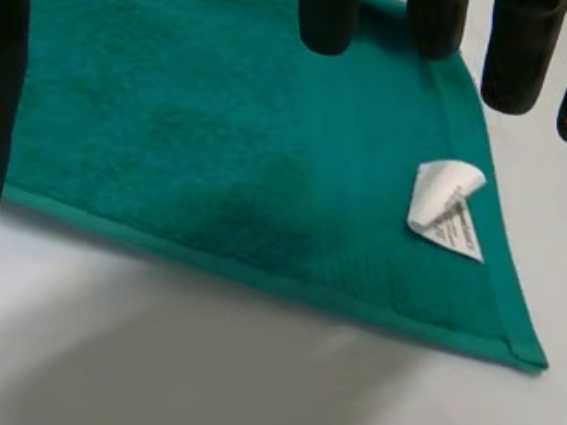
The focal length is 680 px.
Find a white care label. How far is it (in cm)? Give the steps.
Location: (439, 216)
Opposite edges: (444, 248), (448, 161)
Size in pixels = √((448 - 444)² + (248 - 161)²) = 87 px
Physical size ≈ 4.2 cm
Depth = focal length × physical size / size in pixels = 680 × 4.2 / 87 = 32.8 cm
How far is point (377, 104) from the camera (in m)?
0.346
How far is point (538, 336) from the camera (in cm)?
30.6
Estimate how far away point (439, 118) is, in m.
0.369
